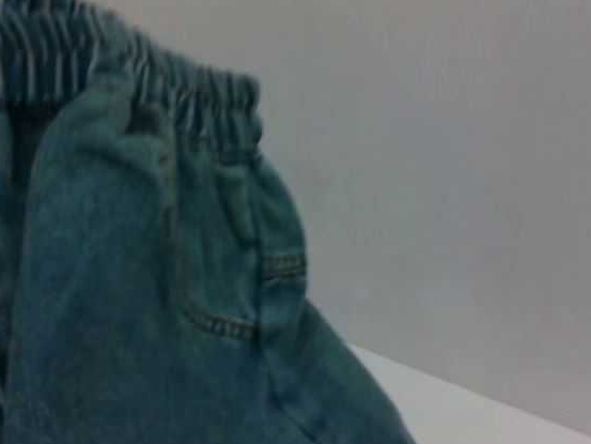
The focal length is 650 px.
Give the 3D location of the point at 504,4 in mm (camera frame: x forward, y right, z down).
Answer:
(337, 107, -111)

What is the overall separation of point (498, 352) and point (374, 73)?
0.181 m

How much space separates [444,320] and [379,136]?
0.120 meters

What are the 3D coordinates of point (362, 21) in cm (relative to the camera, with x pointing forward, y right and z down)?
(39.0, 4.0, -12.0)

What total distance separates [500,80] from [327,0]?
122mm

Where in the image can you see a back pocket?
(247,286)

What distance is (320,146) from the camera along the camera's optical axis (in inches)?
16.90

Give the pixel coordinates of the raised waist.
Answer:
(97, 65)

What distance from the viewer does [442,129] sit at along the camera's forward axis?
37.2 cm

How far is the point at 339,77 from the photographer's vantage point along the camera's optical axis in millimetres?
409

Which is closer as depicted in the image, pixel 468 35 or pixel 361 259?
pixel 468 35

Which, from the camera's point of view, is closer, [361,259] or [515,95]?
[515,95]

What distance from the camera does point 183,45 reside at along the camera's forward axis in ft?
1.603

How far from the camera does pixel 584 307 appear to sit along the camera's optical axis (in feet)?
1.130

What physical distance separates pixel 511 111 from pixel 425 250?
98mm

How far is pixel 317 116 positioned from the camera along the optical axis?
425 mm

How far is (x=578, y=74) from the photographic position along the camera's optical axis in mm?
321

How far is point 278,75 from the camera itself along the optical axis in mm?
438

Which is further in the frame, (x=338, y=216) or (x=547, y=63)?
(x=338, y=216)
